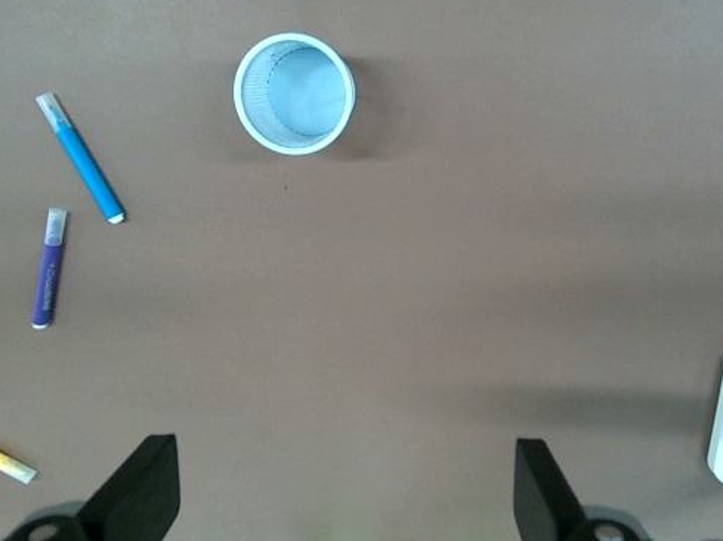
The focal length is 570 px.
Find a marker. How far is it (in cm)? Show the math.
Pixel: (113, 212)
Endpoints: (43, 94), (119, 222)
Size in pixels = sqrt((119 - 43)**2 + (222 - 94)**2) = 149 px
Actual size ~ 13.5 cm
Distance from the camera = focal length * actual size / size in pixels = 570 * 13.5 / 149 = 51.6 cm
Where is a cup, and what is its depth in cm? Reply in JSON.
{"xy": [293, 87], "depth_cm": 52.0}
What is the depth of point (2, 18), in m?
0.516
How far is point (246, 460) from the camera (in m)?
0.641
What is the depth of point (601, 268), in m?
0.563
